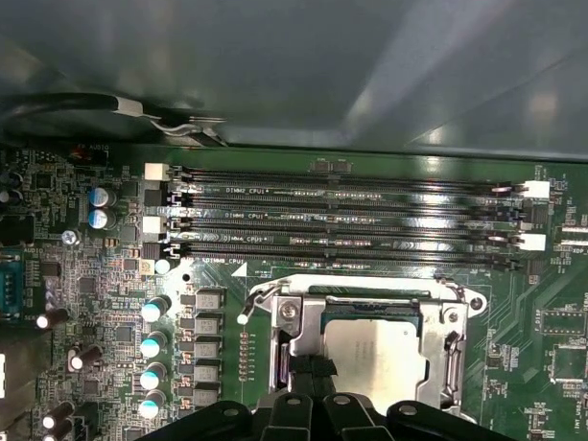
what is distance of the thin lever at pixel 251,303 to the camera
165 millimeters
what is distance of the cpu at pixel 374,350 to the camera
159 millimeters
what is distance of the point at 565,36 to the camera
62 millimeters
